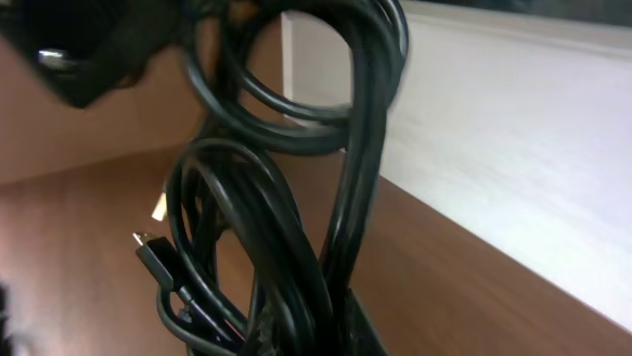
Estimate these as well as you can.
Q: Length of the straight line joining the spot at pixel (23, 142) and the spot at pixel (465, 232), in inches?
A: 38.7 inches.
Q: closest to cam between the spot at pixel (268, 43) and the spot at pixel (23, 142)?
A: The spot at pixel (23, 142).
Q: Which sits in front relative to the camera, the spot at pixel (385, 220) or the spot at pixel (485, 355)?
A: The spot at pixel (485, 355).
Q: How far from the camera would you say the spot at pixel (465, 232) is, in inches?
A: 27.5 inches.
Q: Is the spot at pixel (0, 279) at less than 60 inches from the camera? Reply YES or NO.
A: YES.
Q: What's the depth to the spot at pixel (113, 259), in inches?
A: 24.3 inches.
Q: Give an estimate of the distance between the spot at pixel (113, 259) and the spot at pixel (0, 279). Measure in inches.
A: 6.5 inches.
